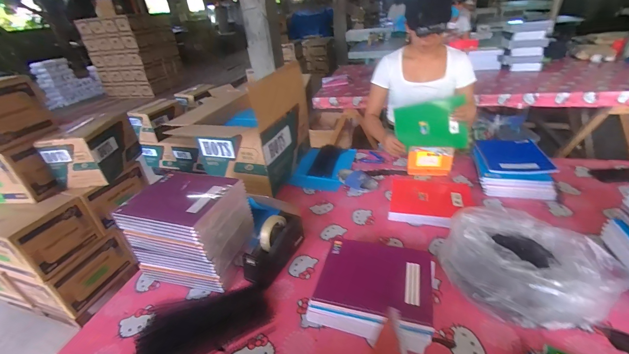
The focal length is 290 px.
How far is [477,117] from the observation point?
7.423 feet

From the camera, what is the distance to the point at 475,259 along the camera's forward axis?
2.148 ft

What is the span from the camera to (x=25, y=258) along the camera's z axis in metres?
1.550

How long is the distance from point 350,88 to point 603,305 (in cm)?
226.4

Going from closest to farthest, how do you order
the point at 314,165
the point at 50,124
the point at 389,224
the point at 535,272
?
the point at 535,272, the point at 389,224, the point at 314,165, the point at 50,124

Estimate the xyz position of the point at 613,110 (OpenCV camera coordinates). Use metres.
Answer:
(1.974, -0.439, 1.897)

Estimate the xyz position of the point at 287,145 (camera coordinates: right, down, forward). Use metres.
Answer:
(-0.110, -0.130, 1.195)

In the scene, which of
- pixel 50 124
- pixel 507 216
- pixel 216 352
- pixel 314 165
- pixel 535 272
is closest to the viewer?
pixel 535 272

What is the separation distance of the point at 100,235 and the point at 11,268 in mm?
463

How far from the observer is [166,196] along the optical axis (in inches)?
33.77

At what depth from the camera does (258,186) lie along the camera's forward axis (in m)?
1.168

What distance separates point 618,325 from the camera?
608 millimetres

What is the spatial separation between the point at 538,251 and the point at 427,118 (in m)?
0.593

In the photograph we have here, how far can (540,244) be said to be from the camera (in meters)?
0.693

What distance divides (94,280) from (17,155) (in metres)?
0.851

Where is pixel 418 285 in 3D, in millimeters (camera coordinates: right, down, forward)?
(233, 241, 643)

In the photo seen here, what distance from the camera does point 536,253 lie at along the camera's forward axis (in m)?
0.658

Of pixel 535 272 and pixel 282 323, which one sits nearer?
pixel 535 272

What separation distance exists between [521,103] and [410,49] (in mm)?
1213

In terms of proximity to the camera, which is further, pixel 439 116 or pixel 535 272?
pixel 439 116

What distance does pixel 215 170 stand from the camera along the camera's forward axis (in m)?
1.173

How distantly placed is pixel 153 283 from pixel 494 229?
0.936m
